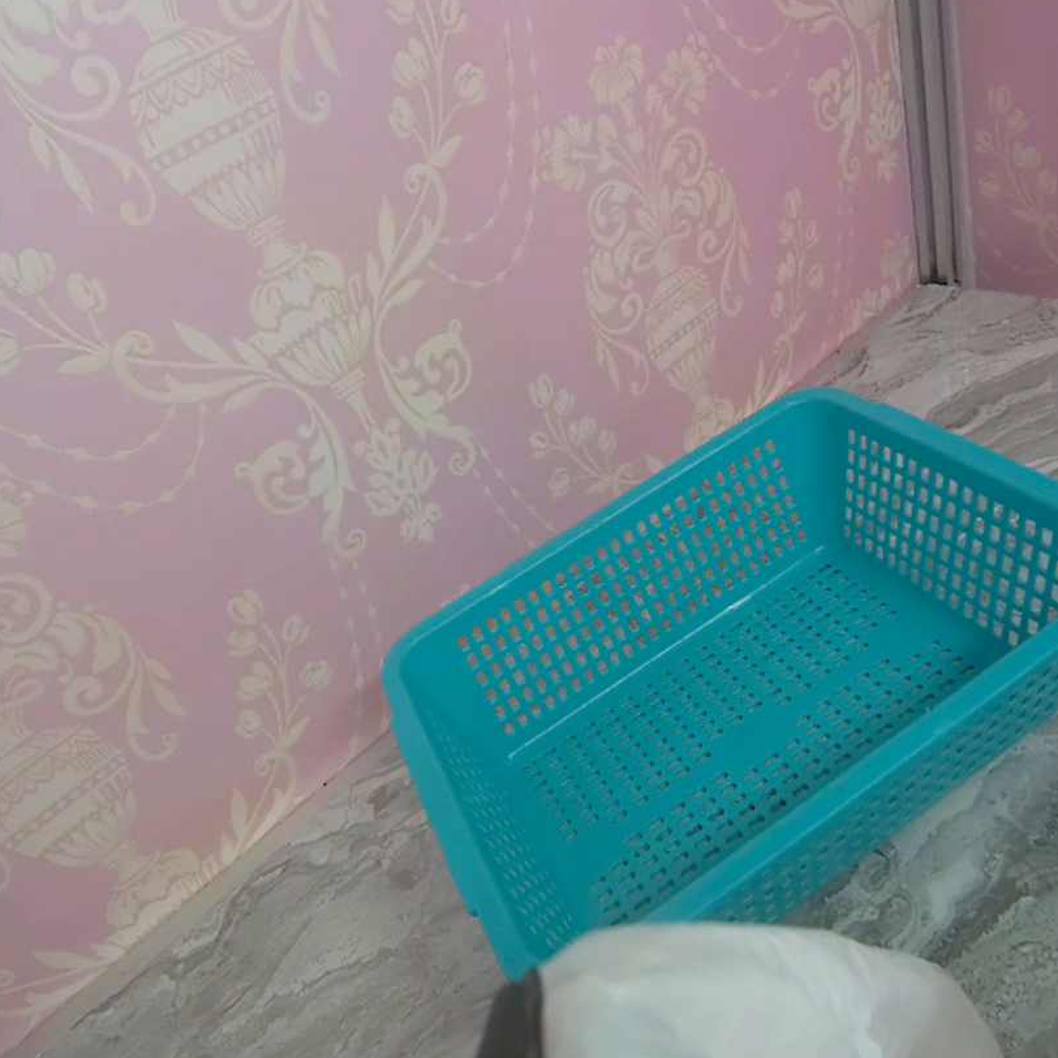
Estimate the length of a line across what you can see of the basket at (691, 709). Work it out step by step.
True span: about 25.3 cm
Edge pixels: (653, 478), (882, 842)
Span in pixels = sqrt((882 - 653)^2 + (842 - 478)^2) = 430 px
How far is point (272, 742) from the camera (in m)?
0.641
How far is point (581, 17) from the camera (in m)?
0.619
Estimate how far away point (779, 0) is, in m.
0.716
